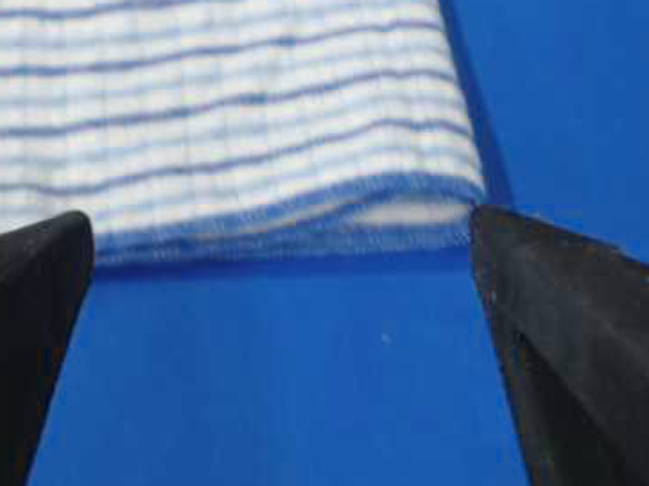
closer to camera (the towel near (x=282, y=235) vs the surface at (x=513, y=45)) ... the towel near (x=282, y=235)
